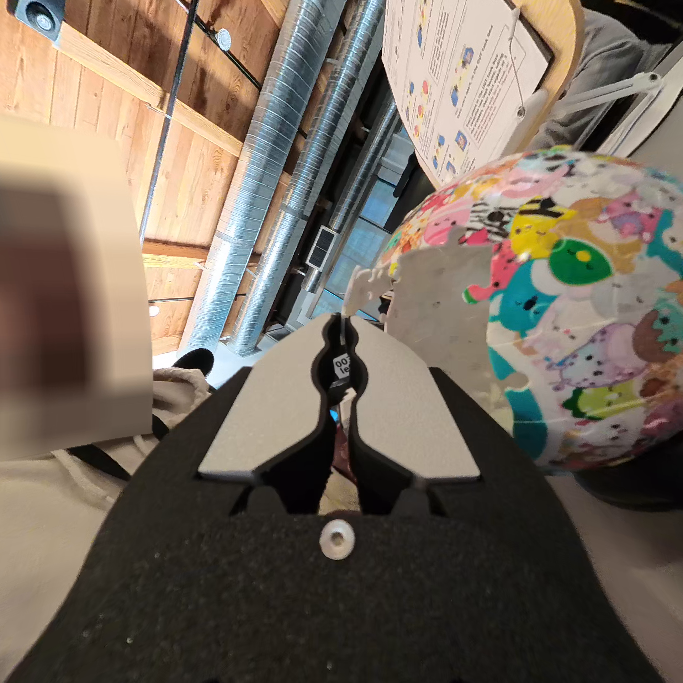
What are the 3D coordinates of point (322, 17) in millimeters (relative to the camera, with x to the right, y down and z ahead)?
(-160, -2770, 2448)

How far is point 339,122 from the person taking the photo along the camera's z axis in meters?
3.251

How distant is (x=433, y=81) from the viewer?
18.46 inches

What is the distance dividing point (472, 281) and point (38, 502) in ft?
1.290

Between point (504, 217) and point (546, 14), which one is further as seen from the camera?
point (546, 14)

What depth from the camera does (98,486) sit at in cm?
28.9

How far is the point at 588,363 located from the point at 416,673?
0.242ft

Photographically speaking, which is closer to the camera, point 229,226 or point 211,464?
point 211,464

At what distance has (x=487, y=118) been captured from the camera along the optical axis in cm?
39.9

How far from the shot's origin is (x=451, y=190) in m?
0.101

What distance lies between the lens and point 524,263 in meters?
0.076

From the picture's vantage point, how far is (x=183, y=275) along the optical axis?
11.531 ft

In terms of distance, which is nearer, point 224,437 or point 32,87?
point 224,437

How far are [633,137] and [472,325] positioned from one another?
19.05 inches

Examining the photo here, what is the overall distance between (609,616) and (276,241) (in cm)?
395.1

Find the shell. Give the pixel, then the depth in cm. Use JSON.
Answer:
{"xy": [439, 295], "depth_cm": 9.1}

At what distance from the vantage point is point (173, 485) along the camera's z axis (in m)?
0.061

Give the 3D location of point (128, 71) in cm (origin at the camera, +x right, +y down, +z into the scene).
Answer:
(-136.5, -173.3, 183.8)
